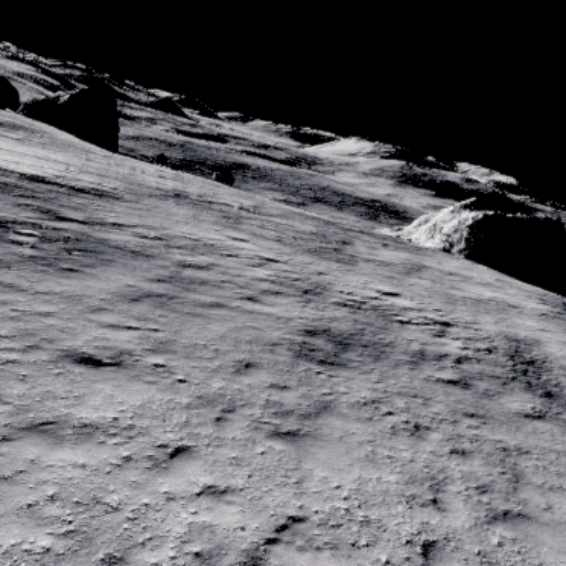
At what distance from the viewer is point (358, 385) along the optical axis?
39.8 ft

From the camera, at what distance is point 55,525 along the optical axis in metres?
5.53

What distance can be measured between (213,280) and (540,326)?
16698 mm

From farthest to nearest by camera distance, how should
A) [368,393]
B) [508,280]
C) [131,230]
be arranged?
[508,280]
[131,230]
[368,393]

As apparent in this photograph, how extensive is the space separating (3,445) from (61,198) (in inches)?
707

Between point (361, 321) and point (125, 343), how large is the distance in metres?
9.10

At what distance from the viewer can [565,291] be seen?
147ft

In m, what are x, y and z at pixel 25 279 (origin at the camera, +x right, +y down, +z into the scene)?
(-6.79, -0.05, 12.68)

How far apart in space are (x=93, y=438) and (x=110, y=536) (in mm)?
2026

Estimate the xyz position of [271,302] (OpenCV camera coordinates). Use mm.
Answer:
(-401, 728, 16687)

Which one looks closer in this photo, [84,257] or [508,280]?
[84,257]

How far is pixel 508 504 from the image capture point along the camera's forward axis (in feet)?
28.7

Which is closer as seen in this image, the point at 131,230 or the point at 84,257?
the point at 84,257

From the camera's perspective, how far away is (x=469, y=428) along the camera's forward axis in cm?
1150

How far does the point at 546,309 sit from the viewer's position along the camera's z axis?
2853 centimetres

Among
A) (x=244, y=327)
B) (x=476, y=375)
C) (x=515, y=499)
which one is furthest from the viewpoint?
(x=476, y=375)

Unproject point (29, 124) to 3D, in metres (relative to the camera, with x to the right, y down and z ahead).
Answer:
(-23.68, -14.53, 46.87)

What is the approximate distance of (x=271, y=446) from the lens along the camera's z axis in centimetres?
846

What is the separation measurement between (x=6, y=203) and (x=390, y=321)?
15482mm

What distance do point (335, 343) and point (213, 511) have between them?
8.64m

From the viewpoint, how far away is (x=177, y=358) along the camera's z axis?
10.8 m

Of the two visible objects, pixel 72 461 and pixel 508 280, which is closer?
pixel 72 461

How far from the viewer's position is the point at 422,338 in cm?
1744
